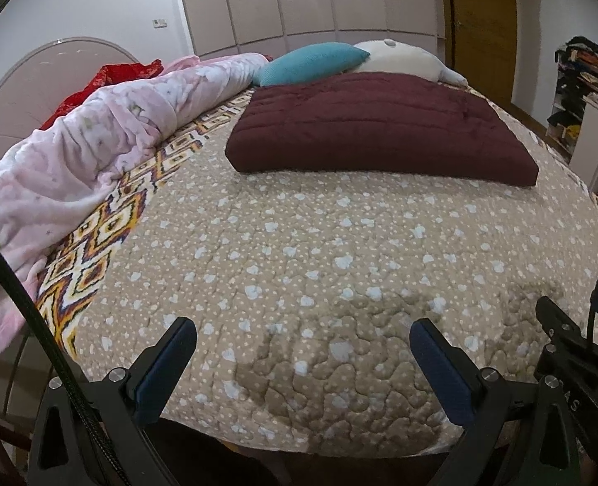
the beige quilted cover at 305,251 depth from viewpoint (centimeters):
27
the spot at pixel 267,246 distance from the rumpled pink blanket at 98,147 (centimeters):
56
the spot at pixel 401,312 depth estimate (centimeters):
20
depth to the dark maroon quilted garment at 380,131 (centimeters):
31
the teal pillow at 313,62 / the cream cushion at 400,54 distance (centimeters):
34
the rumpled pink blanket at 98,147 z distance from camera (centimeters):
46
